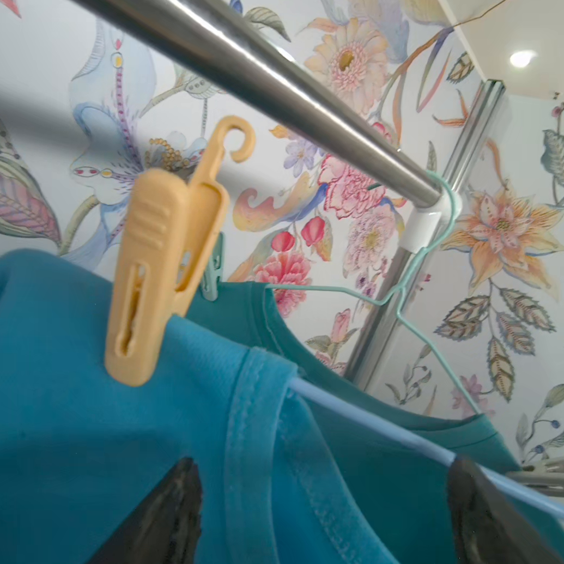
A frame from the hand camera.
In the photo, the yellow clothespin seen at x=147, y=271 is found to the left of the gripper.
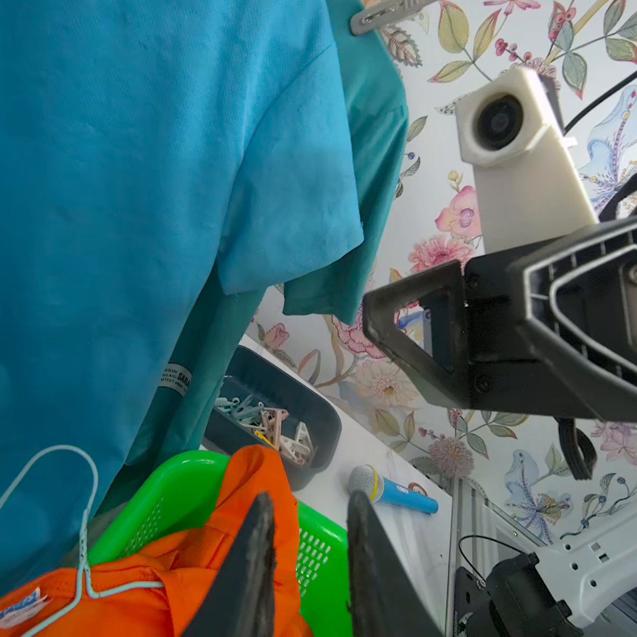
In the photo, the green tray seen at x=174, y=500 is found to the left of the gripper.
